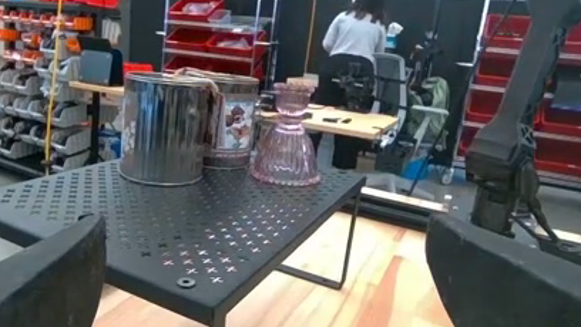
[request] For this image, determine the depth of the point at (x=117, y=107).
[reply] That's 3.236 m.
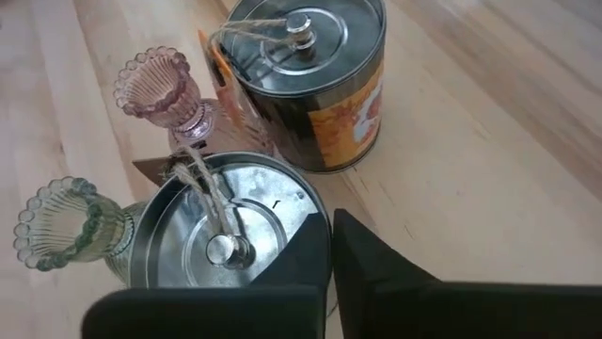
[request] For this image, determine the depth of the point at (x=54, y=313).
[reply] That's 0.207 m.
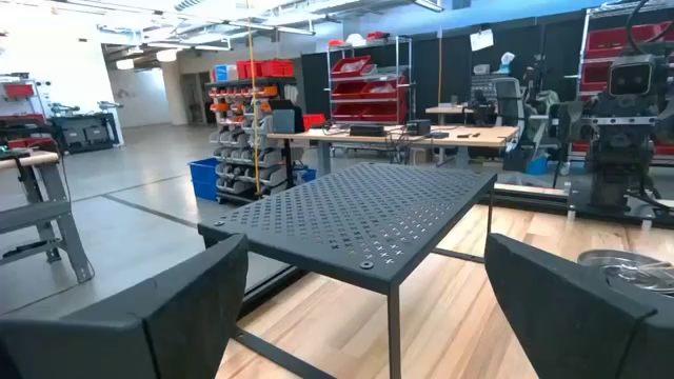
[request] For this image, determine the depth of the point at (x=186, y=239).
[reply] That's 2.742 m.
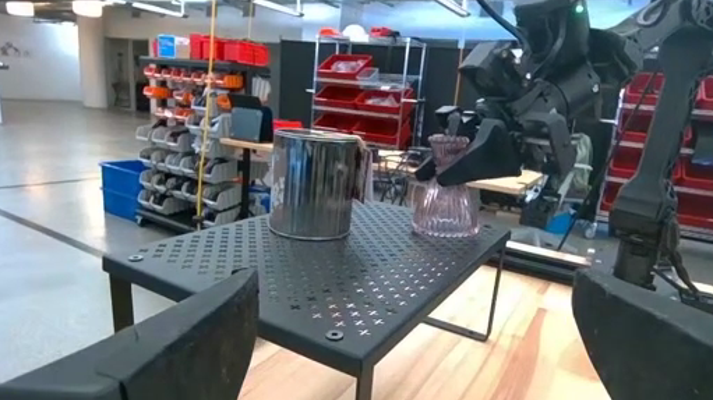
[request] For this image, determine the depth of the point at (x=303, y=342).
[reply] That's 0.245 m.
